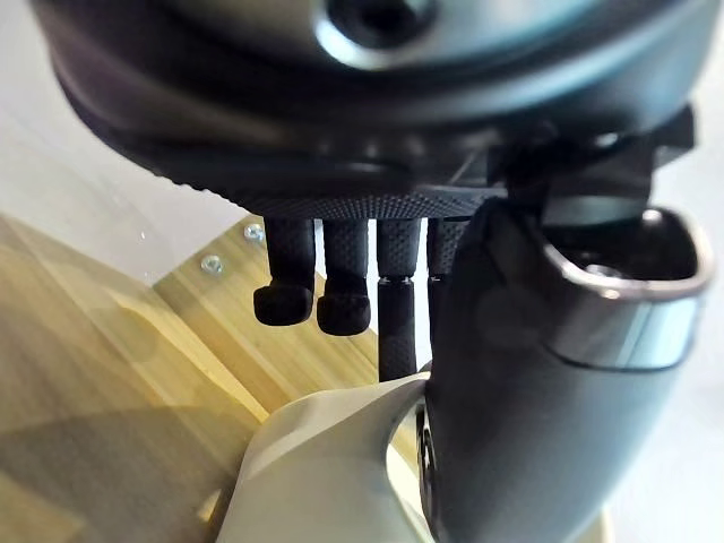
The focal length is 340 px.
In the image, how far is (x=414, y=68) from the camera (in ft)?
0.130

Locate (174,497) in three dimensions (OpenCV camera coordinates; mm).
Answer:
(-55, 58, 93)

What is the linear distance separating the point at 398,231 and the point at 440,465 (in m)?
0.072

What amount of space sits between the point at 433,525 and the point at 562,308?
55 mm

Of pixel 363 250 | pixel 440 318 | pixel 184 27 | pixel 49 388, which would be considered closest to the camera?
pixel 184 27

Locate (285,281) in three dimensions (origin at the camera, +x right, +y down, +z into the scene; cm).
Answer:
(-3.4, -0.3, 12.6)

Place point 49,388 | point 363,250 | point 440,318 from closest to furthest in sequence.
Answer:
point 440,318 → point 49,388 → point 363,250

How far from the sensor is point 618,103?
0.039 meters

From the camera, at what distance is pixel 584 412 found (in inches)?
1.75

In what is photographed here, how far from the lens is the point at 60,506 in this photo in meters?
0.066

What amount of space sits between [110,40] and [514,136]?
0.160 ft

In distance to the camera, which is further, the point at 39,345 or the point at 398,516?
the point at 39,345

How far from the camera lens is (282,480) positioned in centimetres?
8.4

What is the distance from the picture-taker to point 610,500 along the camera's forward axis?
0.221 m

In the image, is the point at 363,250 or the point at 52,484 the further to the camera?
the point at 363,250

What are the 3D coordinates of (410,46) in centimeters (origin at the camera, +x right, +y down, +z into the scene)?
(0.4, -2.7, 3.8)

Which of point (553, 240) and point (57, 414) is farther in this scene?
point (57, 414)

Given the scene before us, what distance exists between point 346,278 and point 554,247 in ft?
0.296

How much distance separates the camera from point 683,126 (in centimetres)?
4.2

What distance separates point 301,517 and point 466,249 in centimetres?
6.7

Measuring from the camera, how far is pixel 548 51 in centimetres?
3.7

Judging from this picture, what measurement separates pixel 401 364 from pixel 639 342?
0.102m

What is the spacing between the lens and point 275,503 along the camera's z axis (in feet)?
0.259
